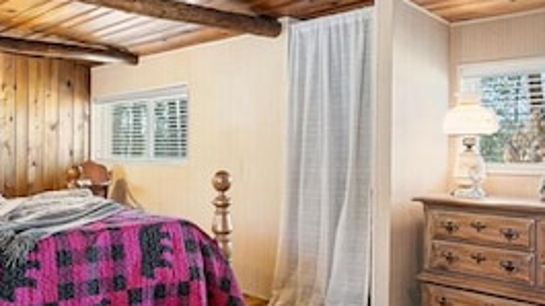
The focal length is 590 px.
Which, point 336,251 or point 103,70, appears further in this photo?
point 103,70

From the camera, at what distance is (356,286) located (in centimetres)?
417

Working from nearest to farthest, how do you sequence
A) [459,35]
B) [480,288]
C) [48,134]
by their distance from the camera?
[480,288] < [459,35] < [48,134]

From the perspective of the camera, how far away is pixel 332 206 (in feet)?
14.3

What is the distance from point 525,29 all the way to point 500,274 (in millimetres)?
1646

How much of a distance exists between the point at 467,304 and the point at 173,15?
266cm

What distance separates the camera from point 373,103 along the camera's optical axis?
408 cm

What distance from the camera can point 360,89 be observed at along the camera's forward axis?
13.7ft

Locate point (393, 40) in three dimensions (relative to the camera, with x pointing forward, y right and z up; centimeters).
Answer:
(397, 78, 74)

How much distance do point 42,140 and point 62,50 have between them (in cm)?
124

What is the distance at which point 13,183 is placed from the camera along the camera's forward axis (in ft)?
20.3

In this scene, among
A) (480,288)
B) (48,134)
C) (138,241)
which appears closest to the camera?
(138,241)

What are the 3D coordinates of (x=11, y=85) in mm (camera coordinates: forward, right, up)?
(6131, -2836, 733)

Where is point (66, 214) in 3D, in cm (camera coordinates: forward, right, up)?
(274, -99, -30)

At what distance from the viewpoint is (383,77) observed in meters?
4.02

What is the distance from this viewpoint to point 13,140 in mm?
6172

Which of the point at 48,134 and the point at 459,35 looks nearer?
the point at 459,35

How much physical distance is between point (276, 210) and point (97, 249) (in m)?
2.46

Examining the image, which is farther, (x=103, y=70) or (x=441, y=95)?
(x=103, y=70)

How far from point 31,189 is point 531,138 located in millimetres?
4993

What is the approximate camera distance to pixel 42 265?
236cm

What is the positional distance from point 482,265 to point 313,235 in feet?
3.96

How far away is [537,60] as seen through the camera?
4.08 metres
